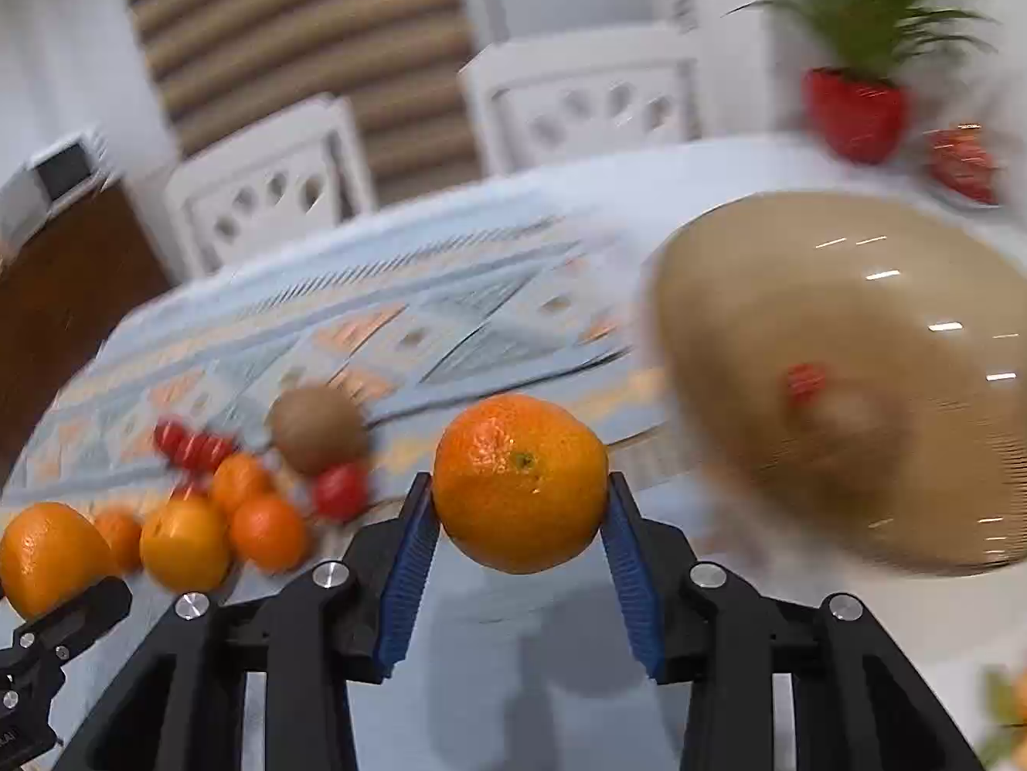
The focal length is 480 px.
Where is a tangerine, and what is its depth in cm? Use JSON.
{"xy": [518, 483], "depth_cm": 10.1}
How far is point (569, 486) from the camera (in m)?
0.103
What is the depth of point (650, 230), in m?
0.399
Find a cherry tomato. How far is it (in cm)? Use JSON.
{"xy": [342, 490], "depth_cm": 21.9}
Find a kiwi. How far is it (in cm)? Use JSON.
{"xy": [316, 424], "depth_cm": 22.8}
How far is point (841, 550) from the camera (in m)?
0.156
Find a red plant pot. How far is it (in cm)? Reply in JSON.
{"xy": [857, 117], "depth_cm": 40.6}
